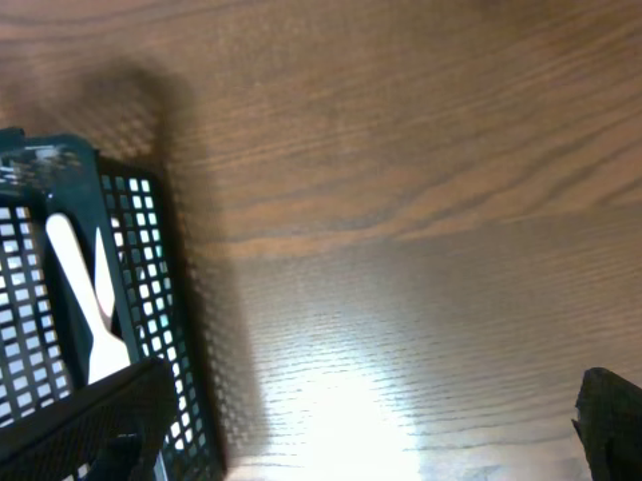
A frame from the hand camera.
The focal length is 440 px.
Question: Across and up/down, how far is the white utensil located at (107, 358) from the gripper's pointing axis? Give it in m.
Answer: left by 0.208 / down by 0.153

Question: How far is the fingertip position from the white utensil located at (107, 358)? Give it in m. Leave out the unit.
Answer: 0.322

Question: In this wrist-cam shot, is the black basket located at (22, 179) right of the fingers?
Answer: No

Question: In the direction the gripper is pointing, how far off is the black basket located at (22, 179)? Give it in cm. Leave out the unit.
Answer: 21.9

